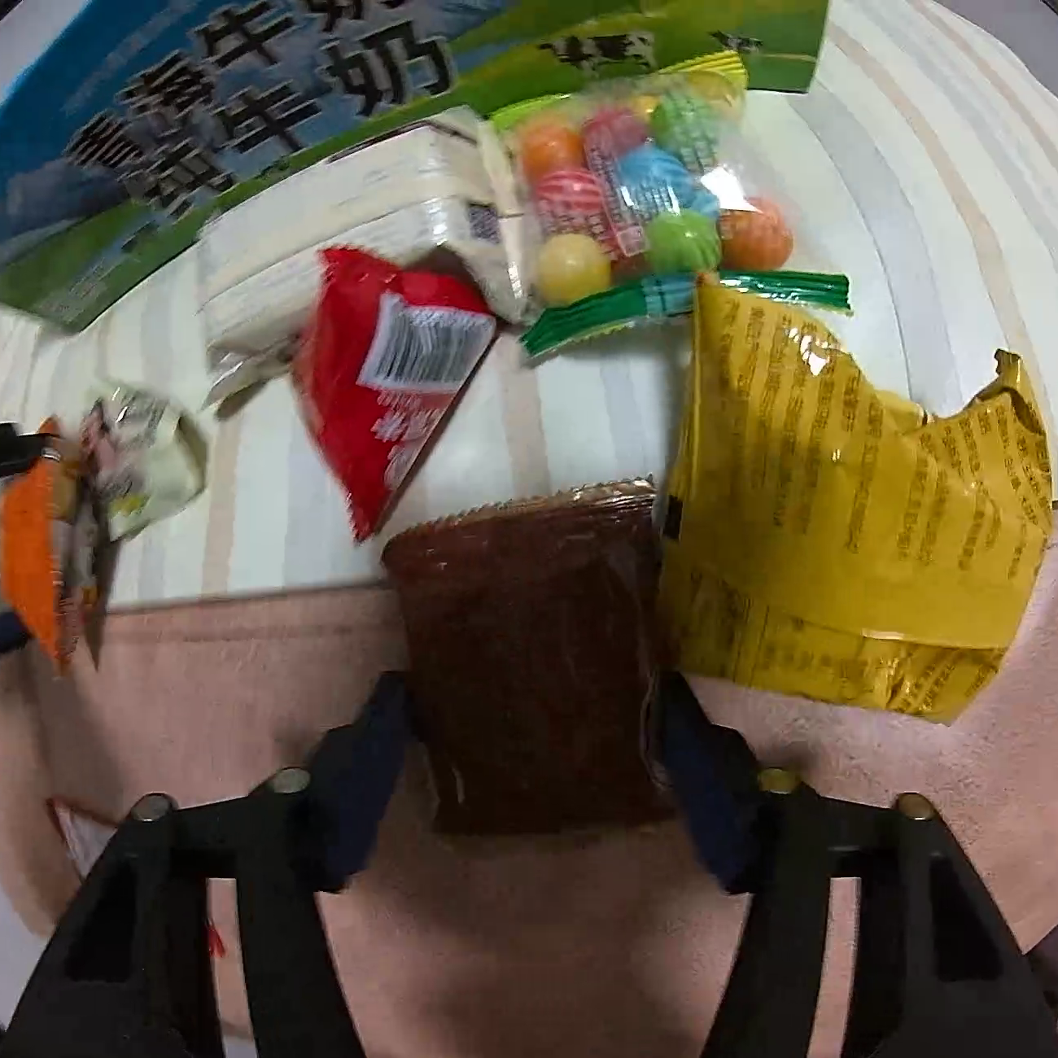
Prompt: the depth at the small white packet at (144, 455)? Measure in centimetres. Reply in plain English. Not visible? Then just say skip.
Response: Its depth is about 13 cm.

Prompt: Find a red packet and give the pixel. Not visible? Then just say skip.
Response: (389, 382)

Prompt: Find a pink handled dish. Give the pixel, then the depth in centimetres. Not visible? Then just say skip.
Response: skip

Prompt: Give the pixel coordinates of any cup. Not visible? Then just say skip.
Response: skip

